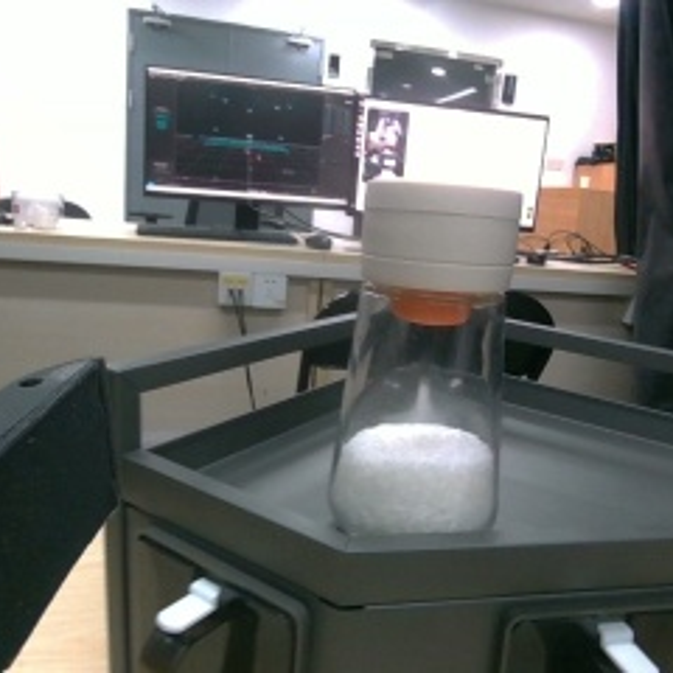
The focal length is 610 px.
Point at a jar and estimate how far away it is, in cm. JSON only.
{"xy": [416, 475], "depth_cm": 20.4}
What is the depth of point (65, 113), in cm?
376.9
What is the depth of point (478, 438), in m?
0.212
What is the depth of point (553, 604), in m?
0.201
